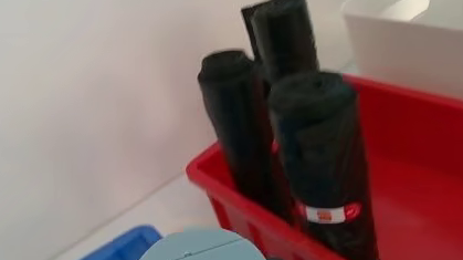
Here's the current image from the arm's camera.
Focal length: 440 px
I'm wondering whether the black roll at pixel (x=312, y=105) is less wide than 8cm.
Yes.
